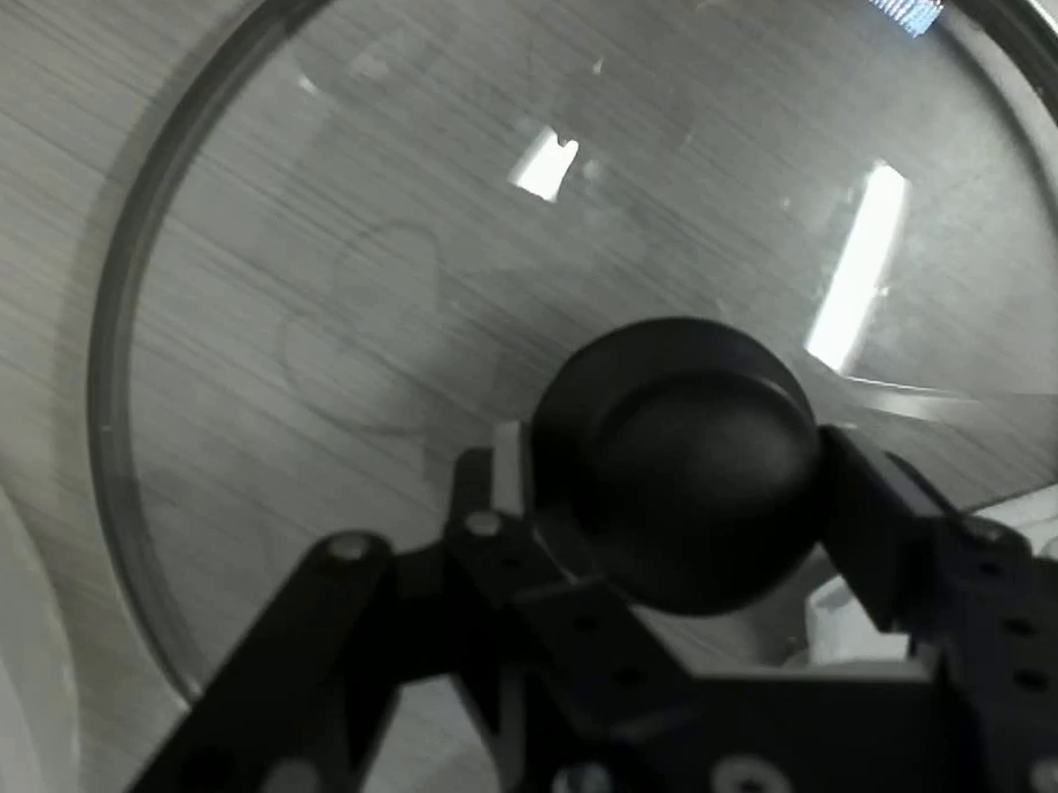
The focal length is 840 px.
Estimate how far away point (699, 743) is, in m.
0.076
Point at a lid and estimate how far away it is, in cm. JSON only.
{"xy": [489, 163], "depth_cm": 18.8}
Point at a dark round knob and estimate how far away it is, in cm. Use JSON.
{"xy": [673, 418], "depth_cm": 14.8}
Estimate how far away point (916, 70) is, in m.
0.191
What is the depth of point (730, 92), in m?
0.189
